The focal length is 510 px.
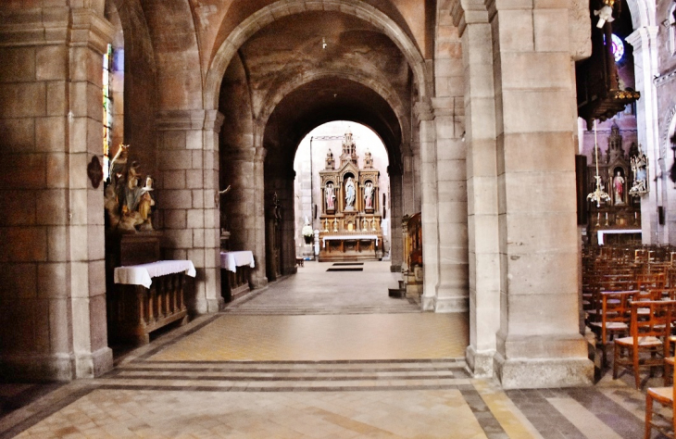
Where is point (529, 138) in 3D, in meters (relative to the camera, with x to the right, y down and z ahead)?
(1.95, -0.83, 5.21)

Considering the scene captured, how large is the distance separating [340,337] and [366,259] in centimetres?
1900

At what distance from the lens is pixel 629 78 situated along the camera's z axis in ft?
92.5

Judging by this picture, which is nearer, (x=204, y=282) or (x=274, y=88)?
(x=204, y=282)

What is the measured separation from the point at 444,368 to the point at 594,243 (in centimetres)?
2214

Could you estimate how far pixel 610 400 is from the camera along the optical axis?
14.9ft

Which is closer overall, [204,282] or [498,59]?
[498,59]

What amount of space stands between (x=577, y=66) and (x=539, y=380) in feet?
13.5

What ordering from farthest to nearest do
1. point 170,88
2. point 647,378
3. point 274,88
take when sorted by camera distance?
1. point 274,88
2. point 170,88
3. point 647,378

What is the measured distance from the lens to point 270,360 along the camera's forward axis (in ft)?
21.2

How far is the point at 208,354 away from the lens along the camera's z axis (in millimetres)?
6895

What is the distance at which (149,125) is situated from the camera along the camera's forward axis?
34.6ft

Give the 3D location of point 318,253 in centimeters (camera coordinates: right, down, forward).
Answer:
(-113, 193, 2905)

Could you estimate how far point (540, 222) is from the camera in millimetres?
5148

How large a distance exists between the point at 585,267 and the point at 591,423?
6.07 metres

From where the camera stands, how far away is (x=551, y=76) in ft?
17.2

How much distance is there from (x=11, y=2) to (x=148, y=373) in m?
4.59

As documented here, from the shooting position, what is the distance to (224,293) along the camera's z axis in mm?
11906

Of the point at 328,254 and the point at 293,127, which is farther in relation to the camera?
the point at 328,254

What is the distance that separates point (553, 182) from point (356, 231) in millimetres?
22127

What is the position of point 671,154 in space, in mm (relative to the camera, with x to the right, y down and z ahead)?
(13400, -2621, 20469)

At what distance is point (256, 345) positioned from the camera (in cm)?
734

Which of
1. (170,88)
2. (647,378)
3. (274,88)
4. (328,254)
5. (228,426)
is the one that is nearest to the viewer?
(228,426)
